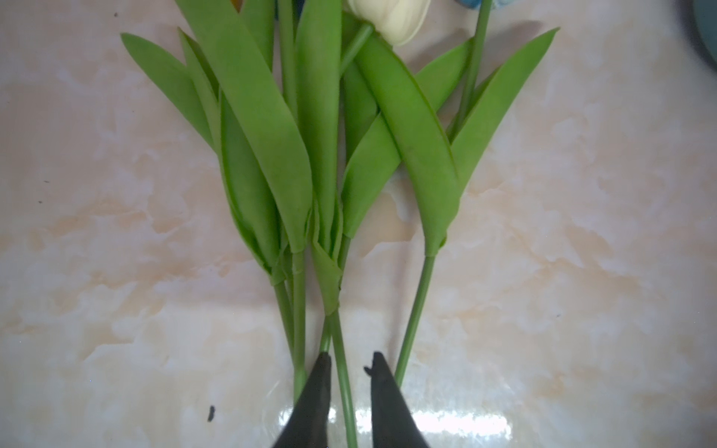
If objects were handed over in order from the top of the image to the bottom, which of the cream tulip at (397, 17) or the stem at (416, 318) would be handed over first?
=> the cream tulip
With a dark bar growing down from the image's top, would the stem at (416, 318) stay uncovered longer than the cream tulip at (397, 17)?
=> yes
